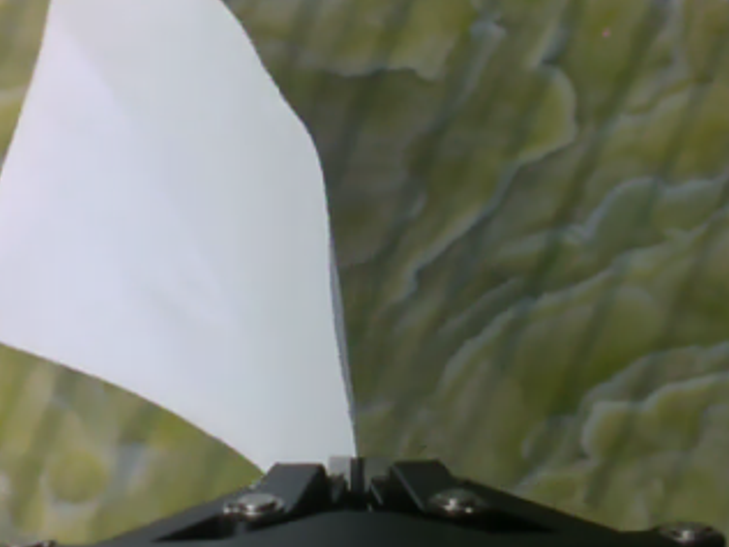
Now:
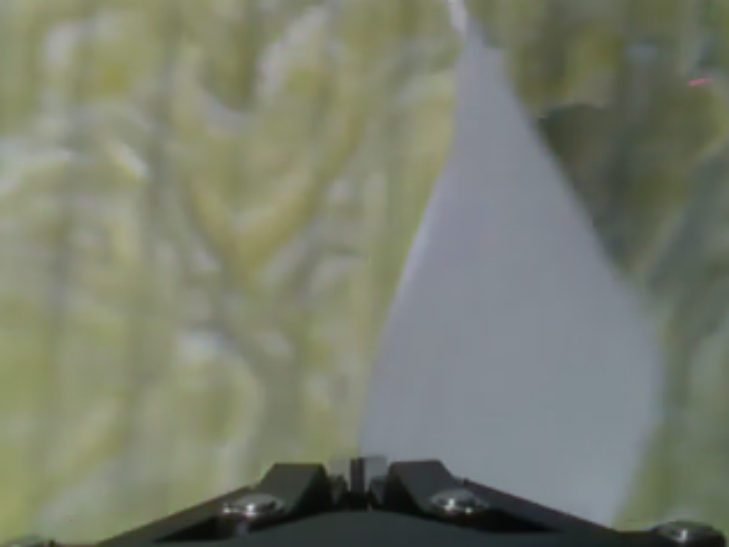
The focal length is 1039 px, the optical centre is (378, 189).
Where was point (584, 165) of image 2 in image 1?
[393, 135]
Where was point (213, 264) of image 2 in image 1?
out of view
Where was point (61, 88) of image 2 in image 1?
out of view
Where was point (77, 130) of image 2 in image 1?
out of view
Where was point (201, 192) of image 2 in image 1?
out of view
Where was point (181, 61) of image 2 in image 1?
out of view
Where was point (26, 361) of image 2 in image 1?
out of view
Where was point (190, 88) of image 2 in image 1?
out of view
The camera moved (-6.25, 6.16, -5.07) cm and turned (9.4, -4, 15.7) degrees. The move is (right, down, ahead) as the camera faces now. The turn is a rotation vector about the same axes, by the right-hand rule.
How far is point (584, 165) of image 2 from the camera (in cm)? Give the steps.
Same point in image 1: (393, 135)
Lens distortion: small
Without the rotation = (393, 135) rotated by (-9.4, 4, -15.7) degrees = (473, 292)
Shift in y = 292 − 165 = 127 px
Pixels from centre = 292 − 189 = 103 px
Depth = (focal length × move down − pixels from centre × move ahead) / shift = (1039 × 6.16 − 103 × (-5.07)) / 127 = (6400.24 − (-522.21)) / 127 = 6922.45 / 127 = 54.5 cm
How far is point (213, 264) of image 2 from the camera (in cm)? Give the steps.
Same point in image 1: out of view, so can't triangulate
Depth by eye ≈ 51.8 cm
